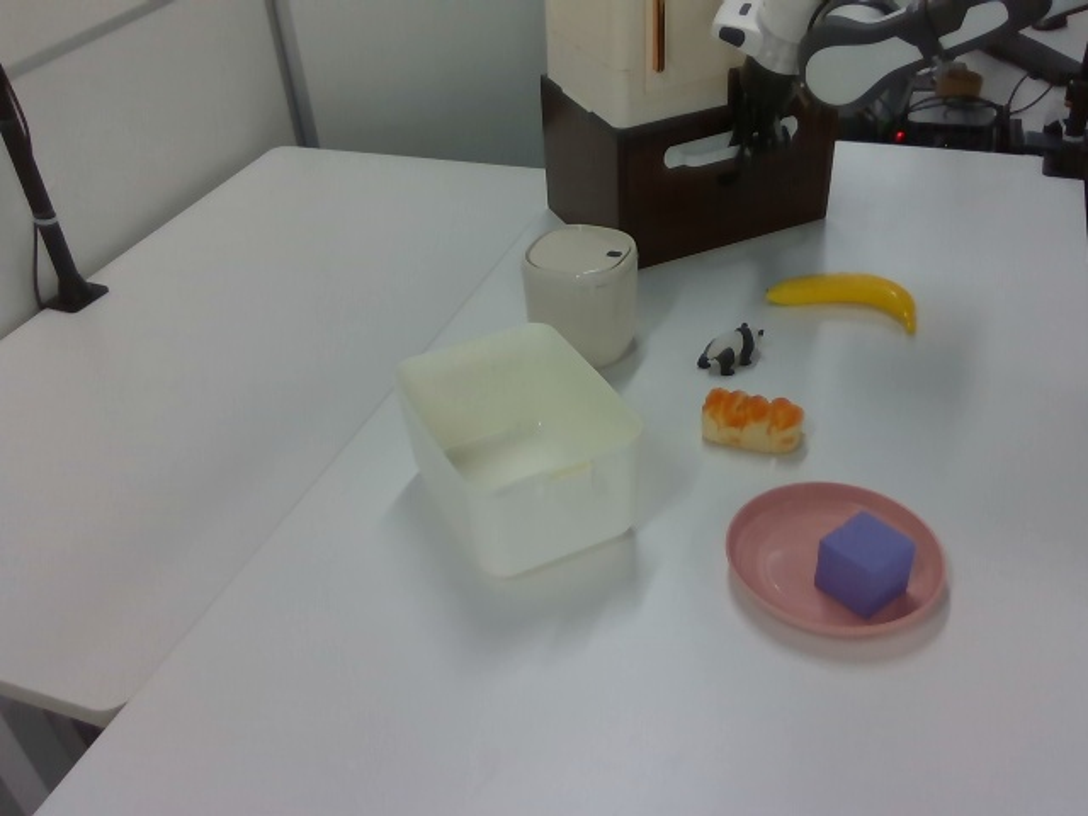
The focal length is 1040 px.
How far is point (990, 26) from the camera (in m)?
0.983
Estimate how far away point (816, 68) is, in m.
1.087
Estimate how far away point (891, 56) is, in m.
1.045
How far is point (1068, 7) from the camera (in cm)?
96.6
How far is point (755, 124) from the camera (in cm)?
133.1
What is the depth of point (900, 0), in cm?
109.2
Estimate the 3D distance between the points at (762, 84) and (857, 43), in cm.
21.0
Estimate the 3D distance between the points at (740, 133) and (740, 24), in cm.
20.0
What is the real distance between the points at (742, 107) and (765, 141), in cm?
6.3
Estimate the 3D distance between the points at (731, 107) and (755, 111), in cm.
7.0
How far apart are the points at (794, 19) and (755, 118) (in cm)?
17.0
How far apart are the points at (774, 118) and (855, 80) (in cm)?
22.8
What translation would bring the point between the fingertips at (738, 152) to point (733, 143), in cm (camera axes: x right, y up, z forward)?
-0.7, 1.1, 0.0
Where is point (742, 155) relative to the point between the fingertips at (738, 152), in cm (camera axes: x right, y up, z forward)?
0.1, -1.0, -2.1
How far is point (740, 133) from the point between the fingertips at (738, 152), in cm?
2.6
